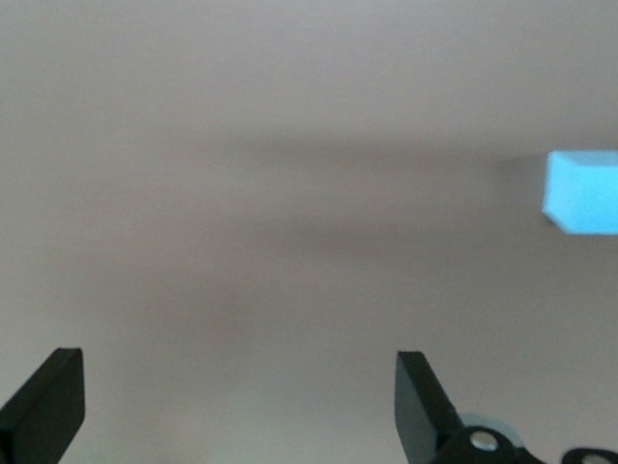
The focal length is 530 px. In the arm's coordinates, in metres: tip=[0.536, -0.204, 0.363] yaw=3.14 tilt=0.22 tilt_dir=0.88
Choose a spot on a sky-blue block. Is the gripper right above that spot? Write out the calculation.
Sky-blue block: pixel (596, 189)
Spot straight below the gripper: (318, 126)
Gap right in the picture ≈ 0.243 m
Gap up in the picture ≈ -0.044 m
Picture right, in the arm's axes = (cos(yaw), sin(yaw)) = (cos(3.14), sin(3.14)) = (-1.000, 0.002)
Picture up, in the arm's axes = (-sin(yaw), cos(yaw)) = (-0.002, -1.000)
Move = gap right × picture right + gap up × picture up = 0.243 × (-1.000, 0.002) + (-0.044) × (-0.002, -1.000) = (-0.243, 0.044) m
New position = tip + move = (0.536, -0.204) + (-0.243, 0.044) = (0.293, -0.160) m
Distance to move = √((-0.243)² + 0.044²) = 0.247 m
Lined up (within 0.02 m)? 0.247 ≥ 0.02, so no
